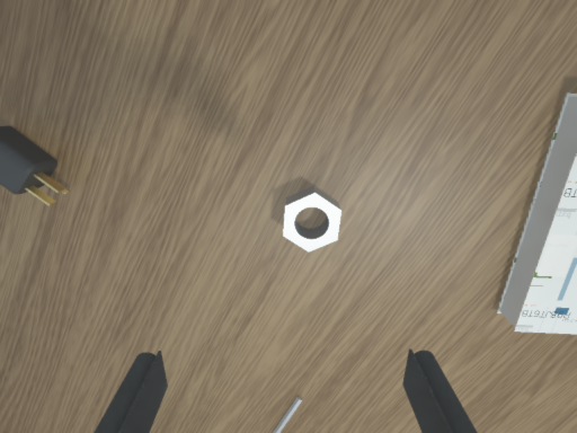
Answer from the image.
How far is the charger beyond where the jaws currently end, along the gripper axis? No need to be exact. Answer: Something like 13 centimeters.
How far is the driver bit beyond where the jaws currently end, along the gripper axis? No need to be exact. Answer: Something like 14 centimeters.
How far is the nut beyond where the jaws currently end, along the gripper axis? No need to be exact. Answer: Something like 14 centimeters.
How far is the spot at [15, 43] beyond where the jaws currently end, along the gripper axis? No need to be exact. Answer: Something like 16 centimeters.
How far is the spot at [41, 100] beyond where the jaws currently end, along the gripper axis? No need to be exact. Answer: Something like 16 centimeters.
How far is the spot at [515, 184] beyond where the jaws currently end, along the gripper axis? No need to be exact. Answer: Something like 15 centimeters.
sideways offset the charger vs gripper
No need to be exact. Answer: Maybe 17 centimeters left.
